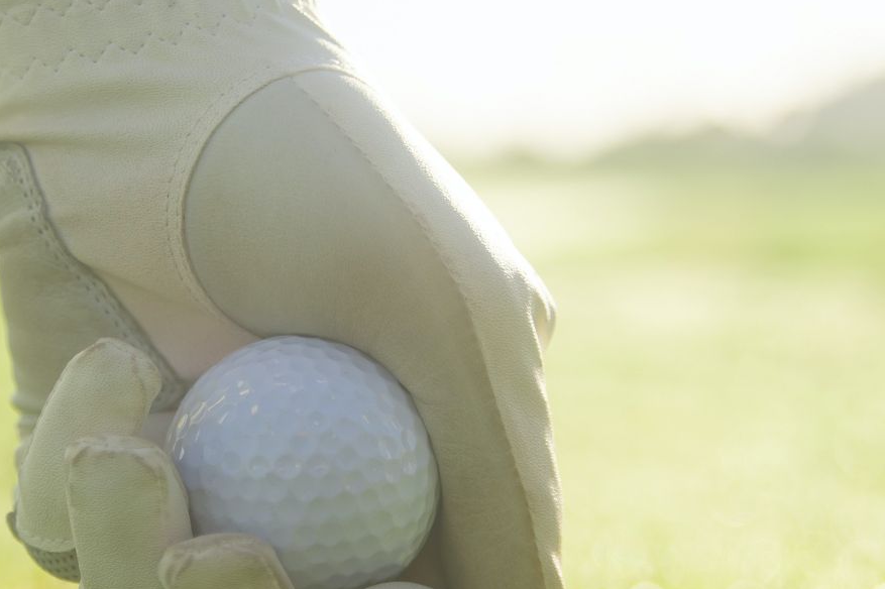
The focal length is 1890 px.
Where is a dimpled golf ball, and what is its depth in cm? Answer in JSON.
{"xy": [309, 463], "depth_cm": 29.0}
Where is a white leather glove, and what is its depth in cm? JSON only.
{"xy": [221, 253], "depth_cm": 30.9}
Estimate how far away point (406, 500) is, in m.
0.295
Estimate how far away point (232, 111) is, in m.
0.307
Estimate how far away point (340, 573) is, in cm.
29.5
